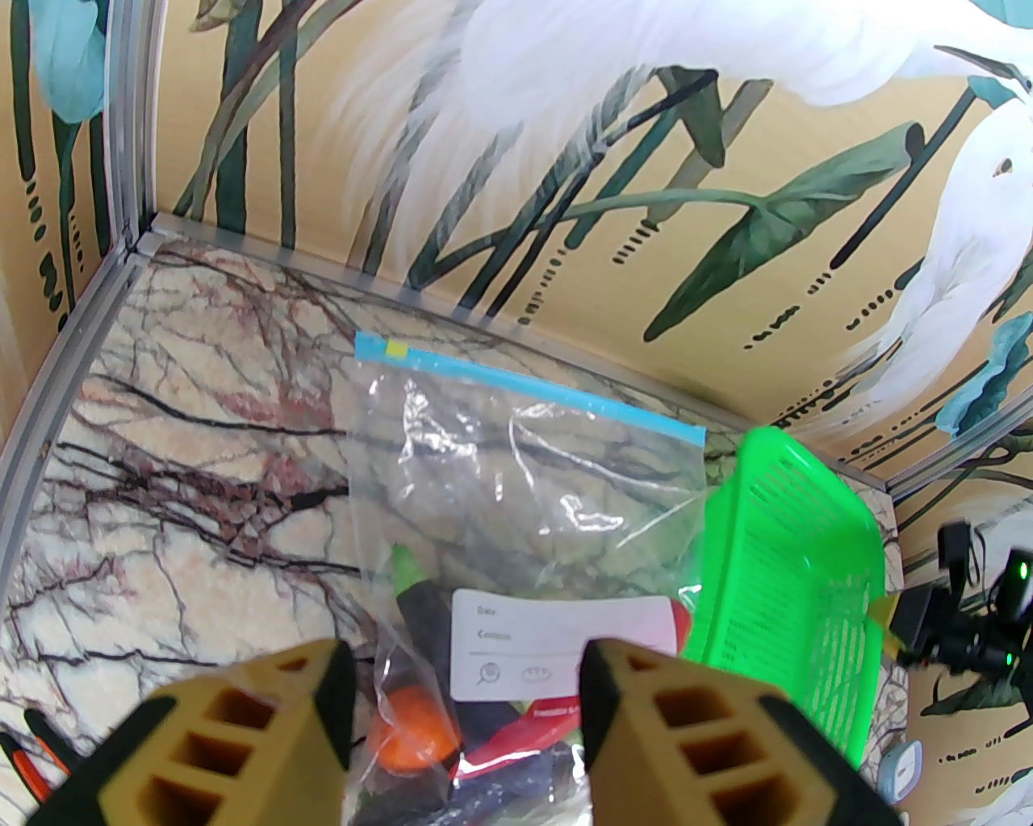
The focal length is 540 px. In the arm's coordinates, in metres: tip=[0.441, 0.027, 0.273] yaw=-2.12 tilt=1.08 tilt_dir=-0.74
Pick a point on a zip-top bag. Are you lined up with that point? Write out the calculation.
Zip-top bag: pixel (524, 469)
Spot straight below the gripper: (305, 679)
Gap right in the image ≈ 0.161 m
Gap up in the image ≈ 0.174 m
Image right, in the arm's axes = (cos(yaw), sin(yaw)) = (cos(-2.12), sin(-2.12)) = (-0.522, -0.853)
Image up, in the arm's axes = (-sin(yaw), cos(yaw)) = (0.853, -0.522)
Move = gap right * image right + gap up * image up = 0.161 * (-0.522, -0.853) + 0.174 * (0.853, -0.522) = (0.064, -0.228) m
Goal = tip + move = (0.441, 0.027) + (0.064, -0.228) = (0.505, -0.201) m
Distance to move = sqrt(0.064^2 + (-0.228)^2) = 0.237 m
Lined up (within 0.02 m)? 0.237 >= 0.02, so no
